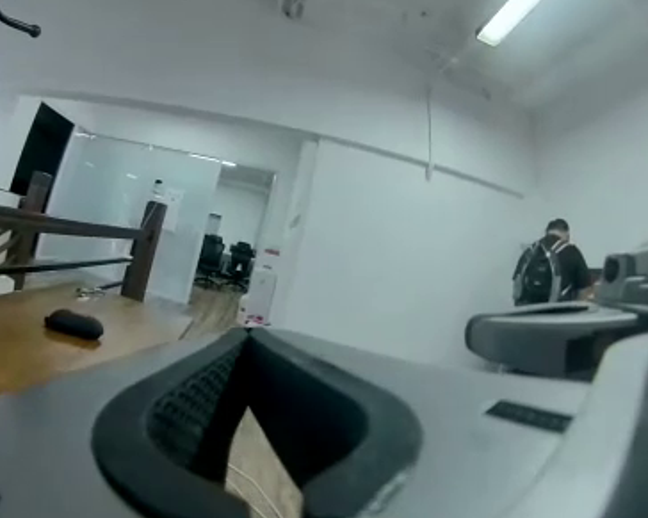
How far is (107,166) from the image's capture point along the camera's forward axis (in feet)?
10.585

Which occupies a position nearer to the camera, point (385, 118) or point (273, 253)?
point (385, 118)

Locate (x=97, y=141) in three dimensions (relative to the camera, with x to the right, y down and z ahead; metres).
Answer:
(-3.743, -1.871, 3.121)

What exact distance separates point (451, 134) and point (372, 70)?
963 millimetres

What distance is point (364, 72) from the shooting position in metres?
2.187

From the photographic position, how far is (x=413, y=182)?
93.69 inches

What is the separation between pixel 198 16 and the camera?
1.736m

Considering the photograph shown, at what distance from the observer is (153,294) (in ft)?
11.832

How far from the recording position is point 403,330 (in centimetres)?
248.2

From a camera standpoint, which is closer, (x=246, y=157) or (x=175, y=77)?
(x=175, y=77)

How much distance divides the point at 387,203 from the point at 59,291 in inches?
91.01

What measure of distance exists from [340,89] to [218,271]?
15.674ft

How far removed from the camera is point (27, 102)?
161.9cm

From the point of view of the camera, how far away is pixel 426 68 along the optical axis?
234.6cm

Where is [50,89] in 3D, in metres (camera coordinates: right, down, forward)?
(-2.662, -1.614, 1.400)

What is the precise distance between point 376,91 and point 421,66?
0.652 meters

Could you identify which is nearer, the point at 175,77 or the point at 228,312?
the point at 175,77

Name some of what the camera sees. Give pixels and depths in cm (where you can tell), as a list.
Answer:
- case (75, 324): 54.9 cm
- person (543, 264)
